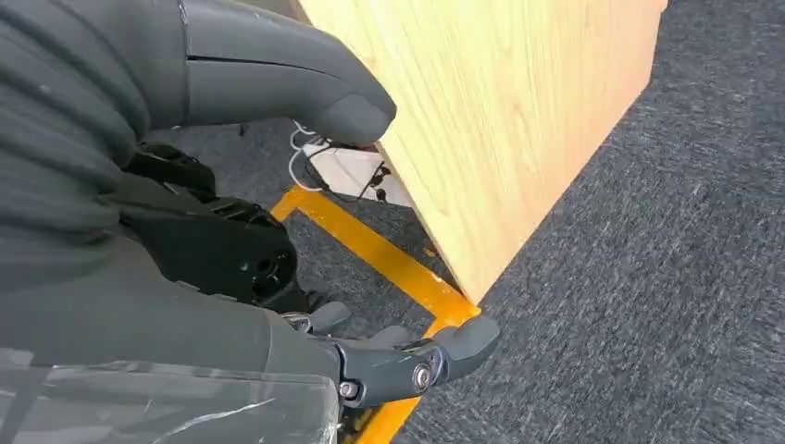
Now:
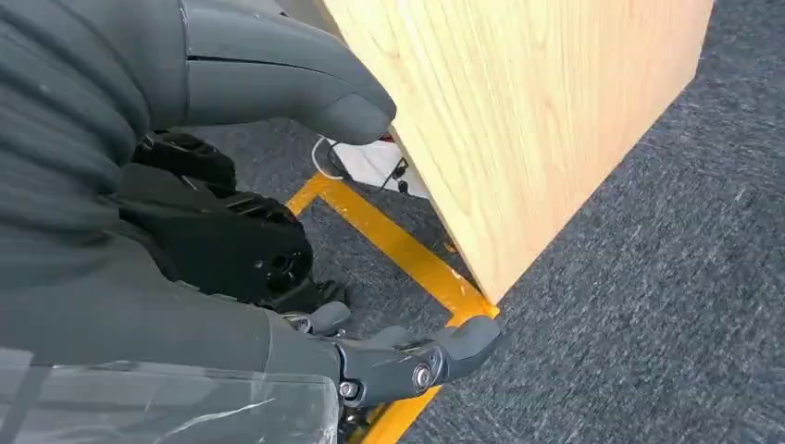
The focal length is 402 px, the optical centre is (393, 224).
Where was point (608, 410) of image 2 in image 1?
[589, 399]
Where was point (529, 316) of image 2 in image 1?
[509, 314]
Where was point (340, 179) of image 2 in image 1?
[318, 191]
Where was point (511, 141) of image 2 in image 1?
[484, 142]
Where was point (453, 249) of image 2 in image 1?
[432, 253]
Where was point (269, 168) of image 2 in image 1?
[246, 183]
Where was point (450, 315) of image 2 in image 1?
[432, 318]
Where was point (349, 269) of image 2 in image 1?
[331, 279]
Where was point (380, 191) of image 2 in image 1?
[358, 201]
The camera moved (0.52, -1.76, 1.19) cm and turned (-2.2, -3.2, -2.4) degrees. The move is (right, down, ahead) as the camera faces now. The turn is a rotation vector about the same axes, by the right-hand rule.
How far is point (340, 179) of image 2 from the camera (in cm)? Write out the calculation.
Match in image 1: (318, 191)
Lens distortion: small
Without the rotation = (318, 191) rotated by (2.2, 3.2, 2.4) degrees = (343, 173)
Disparity in y = 173 - 179 = -6 px, too small to triangulate
Depth by eye: about 104.1 cm
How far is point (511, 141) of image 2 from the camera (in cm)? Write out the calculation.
Match in image 1: (484, 142)
Lens distortion: small
Without the rotation = (484, 142) rotated by (2.2, 3.2, 2.4) degrees = (513, 129)
Disparity in y = 129 - 141 = -12 px
Pixels from centre = 129 - 224 = -95 px
Depth = (focal length * move down - pixels from centre * move ahead) / disparity = (402 * (-1.76) - (-95) * 1.19) / (-12) = (-707.52 - (-113.05)) / (-12) = -594.47 / (-12) = 49.5 cm
